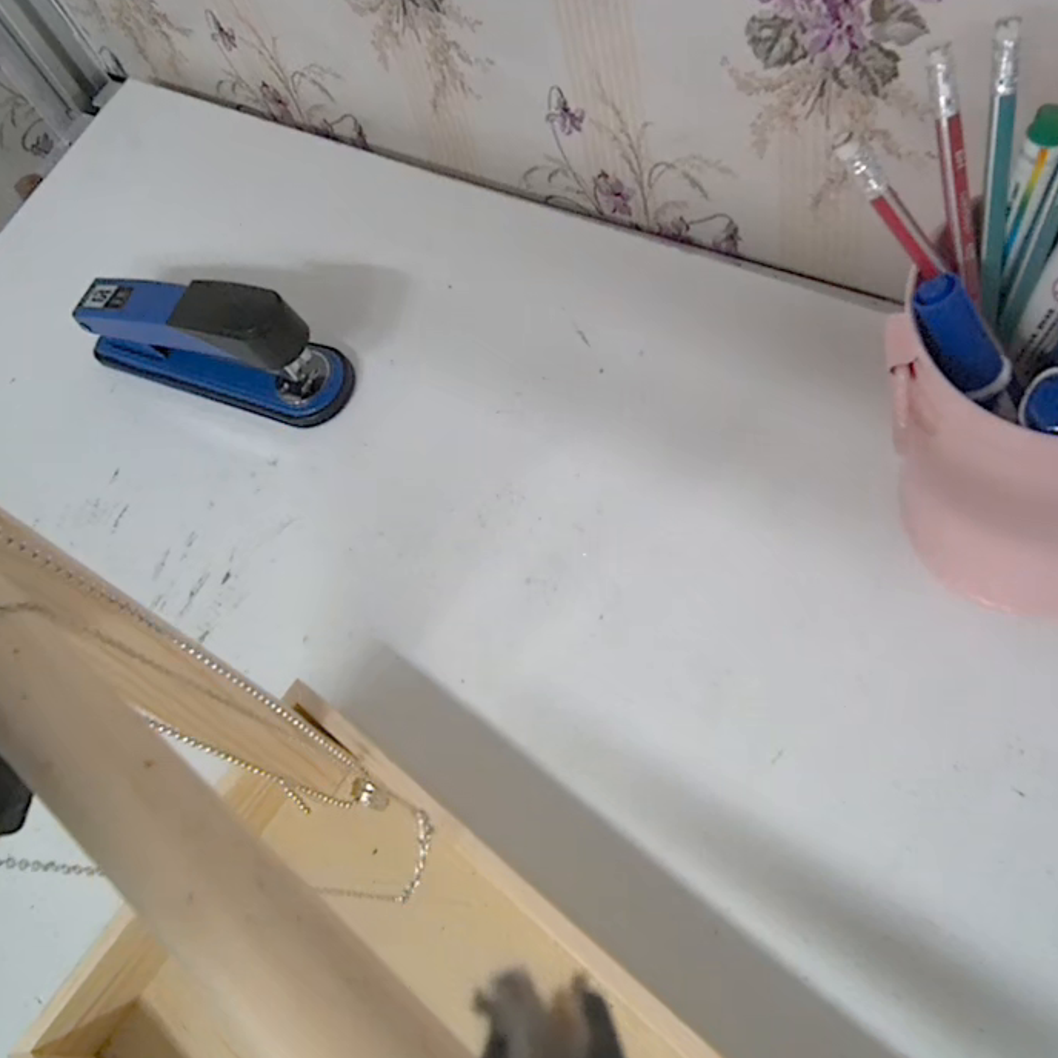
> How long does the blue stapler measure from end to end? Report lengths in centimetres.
Looks like 14 centimeters.
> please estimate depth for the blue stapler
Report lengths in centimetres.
About 47 centimeters.
